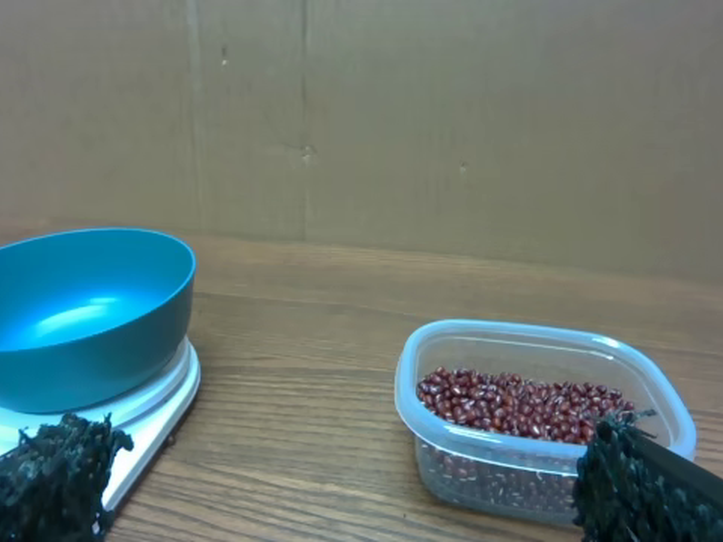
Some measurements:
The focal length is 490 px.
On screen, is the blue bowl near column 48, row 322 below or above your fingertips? Above.
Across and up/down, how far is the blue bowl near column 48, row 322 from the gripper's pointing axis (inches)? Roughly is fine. 9 inches to the left, 5 inches down.
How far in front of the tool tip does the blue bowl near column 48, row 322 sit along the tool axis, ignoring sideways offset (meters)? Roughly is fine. Around 0.25 meters.
